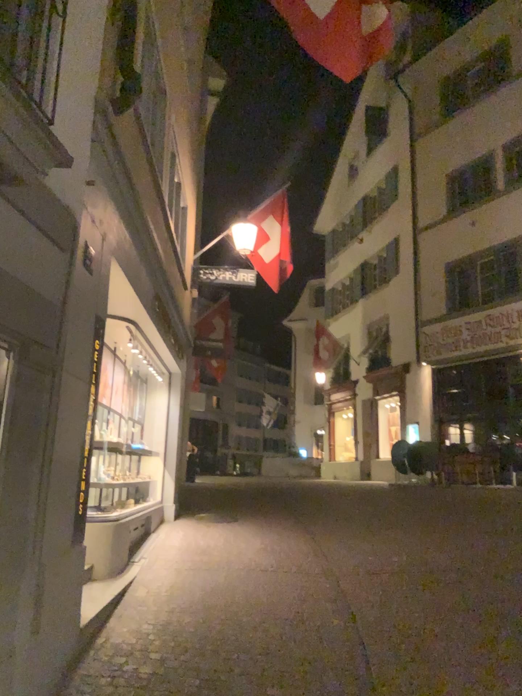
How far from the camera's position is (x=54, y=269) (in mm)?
2998

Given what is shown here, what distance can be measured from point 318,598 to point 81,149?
383cm

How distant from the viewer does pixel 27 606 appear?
110 inches

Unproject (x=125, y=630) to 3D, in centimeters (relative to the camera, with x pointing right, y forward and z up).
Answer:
(-92, 395, -197)

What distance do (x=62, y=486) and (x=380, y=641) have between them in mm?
2428

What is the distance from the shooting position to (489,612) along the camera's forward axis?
4.47 m

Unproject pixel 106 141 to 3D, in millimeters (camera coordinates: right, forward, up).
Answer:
(-1040, 3928, 1346)

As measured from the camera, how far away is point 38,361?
2.88m

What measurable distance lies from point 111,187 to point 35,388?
6.16 ft

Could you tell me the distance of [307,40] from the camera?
3859 mm

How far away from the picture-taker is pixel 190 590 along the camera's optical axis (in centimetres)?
486

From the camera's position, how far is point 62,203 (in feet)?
10.0

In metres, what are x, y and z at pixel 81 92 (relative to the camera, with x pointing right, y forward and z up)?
(-0.99, 3.24, 1.38)

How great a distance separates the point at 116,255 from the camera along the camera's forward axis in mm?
4629

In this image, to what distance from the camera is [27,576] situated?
2.77 metres

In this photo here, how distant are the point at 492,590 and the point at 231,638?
7.80 ft
